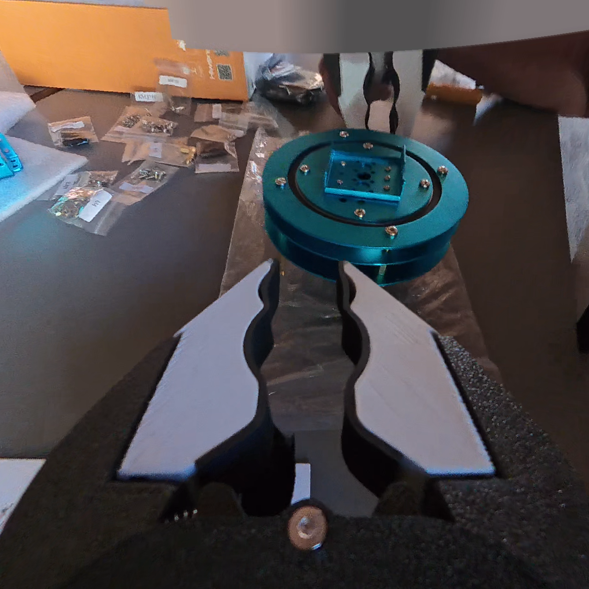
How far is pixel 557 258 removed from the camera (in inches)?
10.71

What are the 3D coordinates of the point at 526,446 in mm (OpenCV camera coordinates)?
(44, 29, 64)

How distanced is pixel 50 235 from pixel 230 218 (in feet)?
0.451

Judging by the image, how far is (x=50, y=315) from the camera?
238 millimetres

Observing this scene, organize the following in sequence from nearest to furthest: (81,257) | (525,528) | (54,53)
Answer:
(525,528)
(81,257)
(54,53)

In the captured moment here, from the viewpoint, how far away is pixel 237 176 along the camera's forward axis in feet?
1.111

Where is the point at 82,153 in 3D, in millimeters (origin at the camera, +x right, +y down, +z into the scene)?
(-206, -138, 361)

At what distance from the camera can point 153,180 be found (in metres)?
0.331

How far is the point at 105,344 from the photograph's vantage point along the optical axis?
0.224 m

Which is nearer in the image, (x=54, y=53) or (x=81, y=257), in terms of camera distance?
(x=81, y=257)

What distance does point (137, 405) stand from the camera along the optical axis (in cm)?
7.6

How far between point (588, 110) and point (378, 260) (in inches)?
17.34

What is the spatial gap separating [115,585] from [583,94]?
1.856 ft

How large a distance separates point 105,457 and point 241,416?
0.98 inches

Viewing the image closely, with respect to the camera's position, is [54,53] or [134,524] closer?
[134,524]

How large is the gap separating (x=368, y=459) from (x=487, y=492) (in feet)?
0.072

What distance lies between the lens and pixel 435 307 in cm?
24.0

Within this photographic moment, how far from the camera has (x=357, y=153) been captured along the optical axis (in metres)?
0.218

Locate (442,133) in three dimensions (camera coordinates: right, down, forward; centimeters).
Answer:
(17.0, -18.3, 39.6)

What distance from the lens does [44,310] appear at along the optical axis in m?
0.240

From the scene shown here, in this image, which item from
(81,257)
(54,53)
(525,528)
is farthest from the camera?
(54,53)

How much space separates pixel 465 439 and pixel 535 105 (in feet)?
1.735
